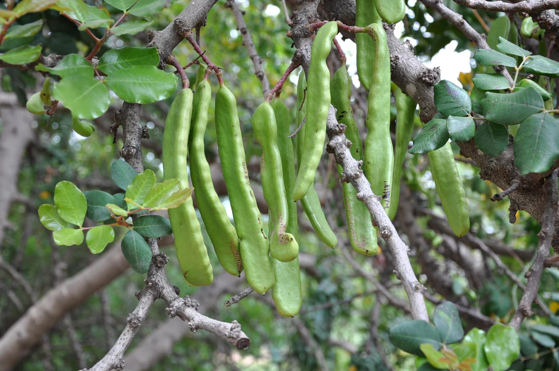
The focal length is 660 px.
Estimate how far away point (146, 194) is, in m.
0.506
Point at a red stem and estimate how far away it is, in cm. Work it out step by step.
Position in the image: (281, 80)
Endpoints: (266, 101), (296, 62)
Size in pixels = sqrt((296 - 266)^2 + (101 - 62)^2) = 49 px
True size ≈ 4.3 cm
Distance = focal length * true size / size in pixels = 660 * 4.3 / 49 = 57.9 cm
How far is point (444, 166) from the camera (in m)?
0.605
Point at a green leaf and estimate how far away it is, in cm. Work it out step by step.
Position in the image: (142, 84)
Endpoints: (105, 82), (176, 85)
Size in pixels = sqrt((176 - 105)^2 + (85 - 82)^2) = 71 px
True size ≈ 5.6 cm
Distance = focal length * true size / size in pixels = 660 * 5.6 / 71 = 52.1 cm
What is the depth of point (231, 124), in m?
0.573
